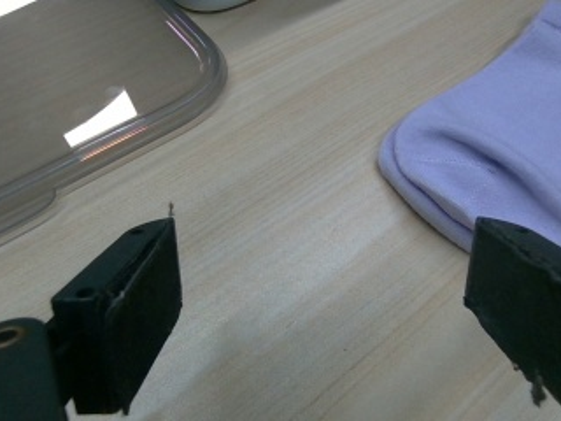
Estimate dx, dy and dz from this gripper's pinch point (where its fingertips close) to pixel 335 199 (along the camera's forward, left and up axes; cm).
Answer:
(4.1, -0.9, 1.2)

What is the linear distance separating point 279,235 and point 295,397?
0.056 metres

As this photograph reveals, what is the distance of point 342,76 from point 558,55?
0.386ft

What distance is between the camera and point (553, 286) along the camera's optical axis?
6.5 centimetres

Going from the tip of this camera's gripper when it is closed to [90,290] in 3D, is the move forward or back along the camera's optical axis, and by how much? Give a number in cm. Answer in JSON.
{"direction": "back", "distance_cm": 4.7}

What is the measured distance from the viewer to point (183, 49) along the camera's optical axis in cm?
20.2

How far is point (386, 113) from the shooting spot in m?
0.178

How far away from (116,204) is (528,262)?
14.2cm

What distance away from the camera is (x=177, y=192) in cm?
15.8

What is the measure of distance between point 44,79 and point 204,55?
8.0 centimetres

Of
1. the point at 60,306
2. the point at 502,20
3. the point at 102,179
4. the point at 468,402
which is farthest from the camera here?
the point at 502,20

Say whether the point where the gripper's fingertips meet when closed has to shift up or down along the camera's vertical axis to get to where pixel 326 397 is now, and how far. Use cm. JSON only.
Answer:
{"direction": "down", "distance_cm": 5.0}

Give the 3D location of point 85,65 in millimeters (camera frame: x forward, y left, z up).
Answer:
(198, 100, 74)

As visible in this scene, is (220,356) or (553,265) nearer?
(553,265)

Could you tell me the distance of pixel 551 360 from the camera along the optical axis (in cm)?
6.6

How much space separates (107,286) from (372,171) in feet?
0.395

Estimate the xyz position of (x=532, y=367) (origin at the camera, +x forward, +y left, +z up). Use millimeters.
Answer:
(71, -48, -30)

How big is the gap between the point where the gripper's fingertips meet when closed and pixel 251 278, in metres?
0.039

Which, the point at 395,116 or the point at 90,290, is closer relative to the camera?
the point at 90,290

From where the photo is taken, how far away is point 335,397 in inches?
4.61

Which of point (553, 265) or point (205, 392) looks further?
point (205, 392)

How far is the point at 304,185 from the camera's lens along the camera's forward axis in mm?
158

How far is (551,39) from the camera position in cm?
20.2

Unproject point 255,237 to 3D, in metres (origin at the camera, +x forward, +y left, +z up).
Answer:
(0.146, 0.010, -0.010)

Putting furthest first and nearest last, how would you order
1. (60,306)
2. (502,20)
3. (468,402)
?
(502,20), (468,402), (60,306)

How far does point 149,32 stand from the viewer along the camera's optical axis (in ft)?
0.693

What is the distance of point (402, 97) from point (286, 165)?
7.0 cm
